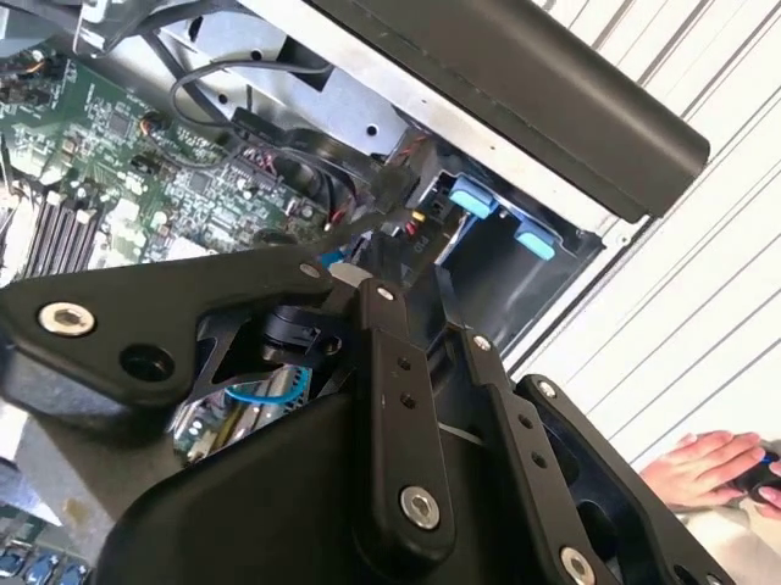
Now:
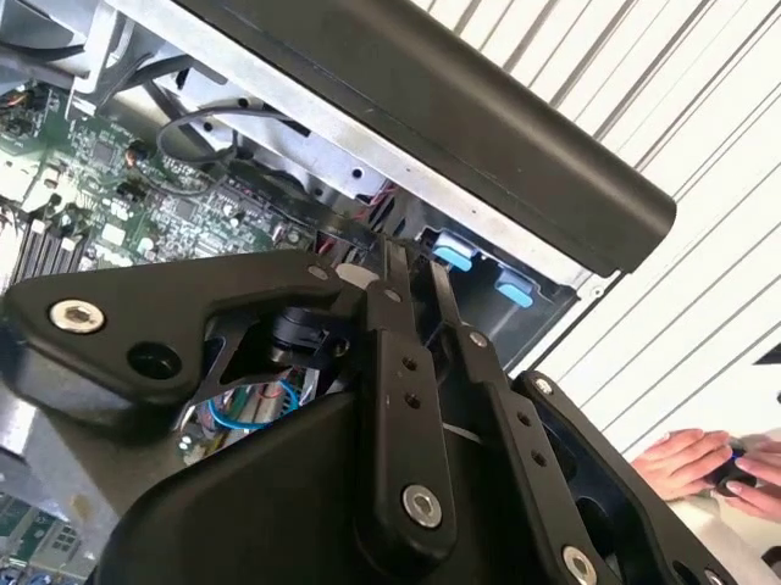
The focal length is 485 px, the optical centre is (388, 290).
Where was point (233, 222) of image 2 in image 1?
[247, 196]
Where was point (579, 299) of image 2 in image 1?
[604, 247]
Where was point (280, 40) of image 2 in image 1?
out of view
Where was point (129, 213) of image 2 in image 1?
[144, 187]
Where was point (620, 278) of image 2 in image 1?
[649, 224]
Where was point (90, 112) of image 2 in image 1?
[100, 46]
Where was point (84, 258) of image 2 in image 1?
[99, 234]
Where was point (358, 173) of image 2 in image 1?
[372, 130]
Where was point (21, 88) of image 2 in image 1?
[38, 55]
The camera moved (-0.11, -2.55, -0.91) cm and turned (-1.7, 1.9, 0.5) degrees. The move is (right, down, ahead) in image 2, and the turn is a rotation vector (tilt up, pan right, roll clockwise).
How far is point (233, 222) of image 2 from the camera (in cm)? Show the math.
Same point in image 1: (247, 196)
Lens distortion: small
With the camera's turn undone = (247, 196) rotated by (1.7, -1.9, -0.5) degrees = (228, 181)
Shift in y = 181 − 222 = -41 px
Pixels from centre = 181 − 290 = -109 px
Depth = (focal length × move down − pixels from centre × move ahead) ÷ shift = (485 × (-2.55) − (-109) × (-0.91)) ÷ (-41) = (-1236.75 − 99.19) ÷ (-41) = -1335.94 ÷ (-41) = 32.6 cm
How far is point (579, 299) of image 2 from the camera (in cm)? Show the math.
Same point in image 1: (604, 247)
Lens distortion: small
With the camera's turn undone = (604, 247) rotated by (1.7, -1.9, -0.5) degrees = (585, 231)
Shift in y = 231 − 299 = -68 px
Pixels from centre = 231 − 290 = -59 px
Depth = (focal length × move down − pixels from centre × move ahead) ÷ shift = (485 × (-2.55) − (-59) × (-0.91)) ÷ (-68) = (-1236.75 − 53.69) ÷ (-68) = -1290.44 ÷ (-68) = 19.0 cm
